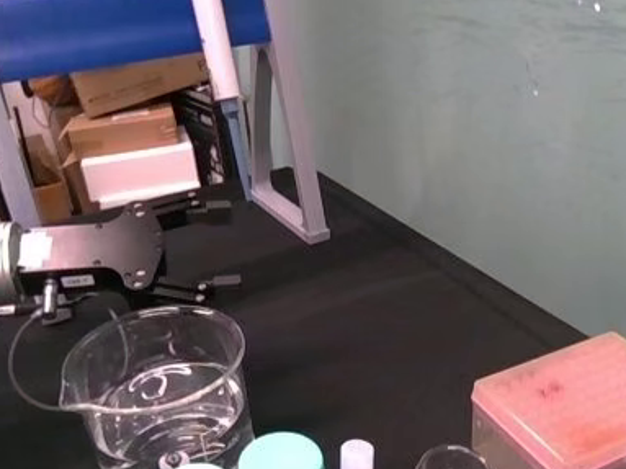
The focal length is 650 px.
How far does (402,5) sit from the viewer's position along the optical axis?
1102 millimetres

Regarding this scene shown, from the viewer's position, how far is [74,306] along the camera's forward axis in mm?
611

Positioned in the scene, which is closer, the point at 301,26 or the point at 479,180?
the point at 479,180

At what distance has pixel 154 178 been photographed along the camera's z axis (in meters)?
1.834

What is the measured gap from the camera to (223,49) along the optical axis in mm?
613

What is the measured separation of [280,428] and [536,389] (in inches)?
6.90

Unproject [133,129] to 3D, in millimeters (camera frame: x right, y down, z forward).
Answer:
(-502, -289, 1835)

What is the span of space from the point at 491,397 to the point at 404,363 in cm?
13.1

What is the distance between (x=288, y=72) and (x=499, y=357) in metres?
0.349

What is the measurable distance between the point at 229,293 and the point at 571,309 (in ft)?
1.759

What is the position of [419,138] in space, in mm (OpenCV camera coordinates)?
(185, -166, 1149)

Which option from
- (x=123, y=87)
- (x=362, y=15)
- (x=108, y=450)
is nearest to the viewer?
(x=108, y=450)

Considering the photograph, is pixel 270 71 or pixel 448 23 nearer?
pixel 270 71

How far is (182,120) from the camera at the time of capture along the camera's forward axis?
1981 mm

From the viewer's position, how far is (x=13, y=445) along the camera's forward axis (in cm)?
44.1

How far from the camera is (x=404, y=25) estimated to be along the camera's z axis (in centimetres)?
111.0

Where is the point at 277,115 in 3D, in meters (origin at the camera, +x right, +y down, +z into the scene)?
(-0.094, -0.307, 1.722)

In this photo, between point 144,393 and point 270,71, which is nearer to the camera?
point 144,393

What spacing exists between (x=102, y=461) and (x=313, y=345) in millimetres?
238

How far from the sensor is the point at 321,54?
4.620 ft

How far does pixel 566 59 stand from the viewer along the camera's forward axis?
818 millimetres

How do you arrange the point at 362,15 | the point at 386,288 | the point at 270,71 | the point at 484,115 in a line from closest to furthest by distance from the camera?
the point at 386,288, the point at 270,71, the point at 484,115, the point at 362,15

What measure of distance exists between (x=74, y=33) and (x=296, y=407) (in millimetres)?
376
